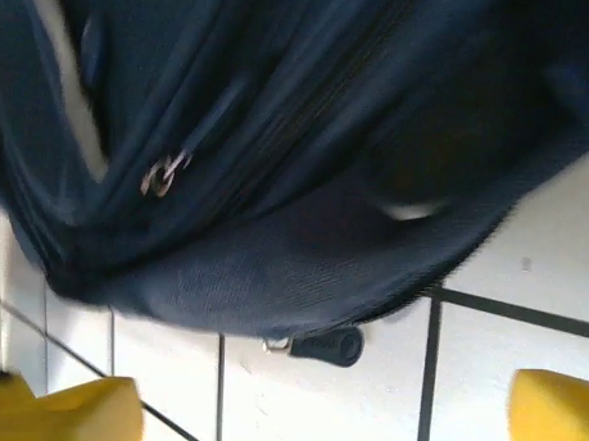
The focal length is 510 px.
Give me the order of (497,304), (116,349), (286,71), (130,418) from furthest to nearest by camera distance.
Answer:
(116,349), (497,304), (286,71), (130,418)

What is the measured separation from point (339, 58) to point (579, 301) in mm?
84

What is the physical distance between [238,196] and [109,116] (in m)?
0.055

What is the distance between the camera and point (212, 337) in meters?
0.228

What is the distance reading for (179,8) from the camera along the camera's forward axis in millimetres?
129

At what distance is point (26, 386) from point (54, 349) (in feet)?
0.652

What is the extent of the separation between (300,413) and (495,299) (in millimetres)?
92

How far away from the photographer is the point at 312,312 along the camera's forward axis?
10.7cm

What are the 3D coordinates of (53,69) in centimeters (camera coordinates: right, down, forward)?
(-8.1, -5.1, 17.2)

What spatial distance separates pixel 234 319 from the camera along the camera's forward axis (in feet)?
0.398

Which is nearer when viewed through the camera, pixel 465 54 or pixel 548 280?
pixel 465 54

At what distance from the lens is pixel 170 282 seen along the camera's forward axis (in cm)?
13.2

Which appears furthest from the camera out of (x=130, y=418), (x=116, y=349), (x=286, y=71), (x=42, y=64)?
(x=116, y=349)

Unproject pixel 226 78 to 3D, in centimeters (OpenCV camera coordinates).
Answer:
(-1.7, -3.5, 12.4)

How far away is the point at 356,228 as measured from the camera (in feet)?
0.316

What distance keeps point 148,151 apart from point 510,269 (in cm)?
10.2

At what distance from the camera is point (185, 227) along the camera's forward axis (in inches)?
5.59

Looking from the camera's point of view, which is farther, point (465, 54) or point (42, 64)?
point (42, 64)

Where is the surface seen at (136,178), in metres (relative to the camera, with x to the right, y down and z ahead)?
(-0.044, -0.012, 0.142)

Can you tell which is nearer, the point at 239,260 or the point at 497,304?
the point at 239,260

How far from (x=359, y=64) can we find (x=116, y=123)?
83mm

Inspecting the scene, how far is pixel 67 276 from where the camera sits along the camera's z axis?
191 millimetres

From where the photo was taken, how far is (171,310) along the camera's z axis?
135 mm
